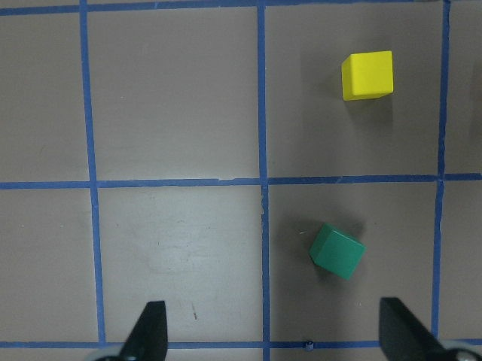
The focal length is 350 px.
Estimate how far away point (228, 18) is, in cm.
45.9
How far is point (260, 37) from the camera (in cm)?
46.1
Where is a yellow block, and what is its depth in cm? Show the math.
Pixel: (367, 75)
Edge pixels: (341, 77), (393, 73)
Apparent span = √((393 − 341)² + (77 − 73)²) = 52 px
True span ≈ 6.3 cm
Depth = focal length × true span ÷ apparent span = 350 × 6.3 ÷ 52 = 42.4 cm
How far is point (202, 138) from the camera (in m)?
0.474
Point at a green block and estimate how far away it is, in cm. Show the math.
Pixel: (336, 251)
Edge pixels: (313, 240), (358, 263)
Apparent span = √((358 − 313)² + (263 − 240)²) = 51 px
True span ≈ 6.3 cm
Depth = focal length × true span ÷ apparent span = 350 × 6.3 ÷ 51 = 43.2 cm
